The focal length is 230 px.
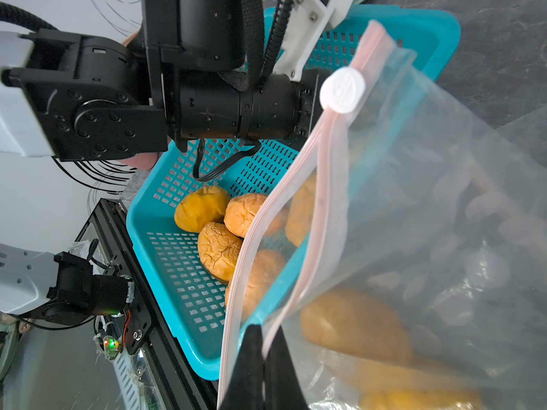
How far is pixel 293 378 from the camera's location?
0.218 feet

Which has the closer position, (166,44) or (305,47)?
(166,44)

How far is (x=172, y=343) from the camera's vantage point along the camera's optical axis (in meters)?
0.349

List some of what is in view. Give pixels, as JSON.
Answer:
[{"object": "clear plastic zipper bag", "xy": [473, 177]}]

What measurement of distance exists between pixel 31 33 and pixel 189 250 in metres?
0.255

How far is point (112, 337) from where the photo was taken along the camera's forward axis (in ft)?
1.302

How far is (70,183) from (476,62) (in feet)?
2.605

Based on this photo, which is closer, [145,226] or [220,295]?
[220,295]

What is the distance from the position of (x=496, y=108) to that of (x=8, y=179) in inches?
33.05

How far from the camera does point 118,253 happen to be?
0.478 meters

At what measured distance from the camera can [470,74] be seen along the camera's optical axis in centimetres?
26.7

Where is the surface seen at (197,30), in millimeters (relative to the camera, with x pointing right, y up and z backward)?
(-43, 90, -125)

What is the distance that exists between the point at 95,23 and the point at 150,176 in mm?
393

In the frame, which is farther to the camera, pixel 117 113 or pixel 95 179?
pixel 95 179

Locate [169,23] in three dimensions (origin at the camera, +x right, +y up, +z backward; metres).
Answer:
(-0.058, 0.094, -0.123)

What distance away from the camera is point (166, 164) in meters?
0.329

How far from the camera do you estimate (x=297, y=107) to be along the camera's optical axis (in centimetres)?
18.2

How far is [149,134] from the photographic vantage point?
152 mm
